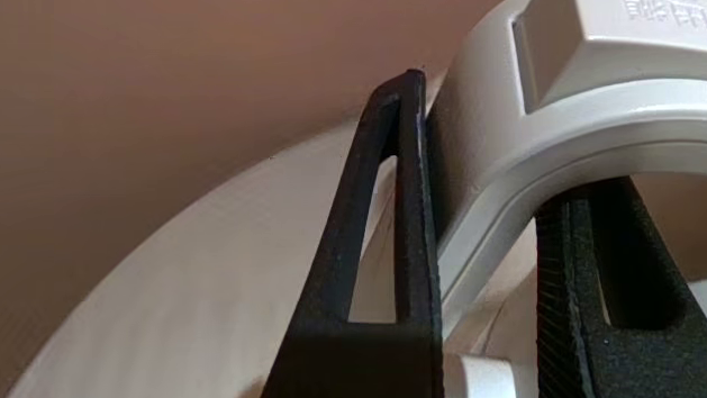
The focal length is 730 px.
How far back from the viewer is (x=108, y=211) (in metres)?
0.586

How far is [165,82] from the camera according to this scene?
1.631 feet

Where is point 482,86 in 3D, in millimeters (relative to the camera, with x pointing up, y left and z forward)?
(19, -22, 120)

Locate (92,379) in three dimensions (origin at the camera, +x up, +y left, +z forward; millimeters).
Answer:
(-96, 139, 418)

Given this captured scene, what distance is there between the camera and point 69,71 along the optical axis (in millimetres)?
479

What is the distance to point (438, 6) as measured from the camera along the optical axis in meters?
0.479

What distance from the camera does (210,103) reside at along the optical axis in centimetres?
52.0

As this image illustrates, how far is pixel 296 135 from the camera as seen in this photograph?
55.6 centimetres

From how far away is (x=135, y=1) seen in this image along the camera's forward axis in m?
0.444

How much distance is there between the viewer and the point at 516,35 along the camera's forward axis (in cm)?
12.0

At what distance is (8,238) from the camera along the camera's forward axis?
59.2 cm

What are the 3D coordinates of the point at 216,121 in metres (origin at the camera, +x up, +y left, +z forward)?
(0.056, 0.096, 0.533)

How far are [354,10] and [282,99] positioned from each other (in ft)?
0.294
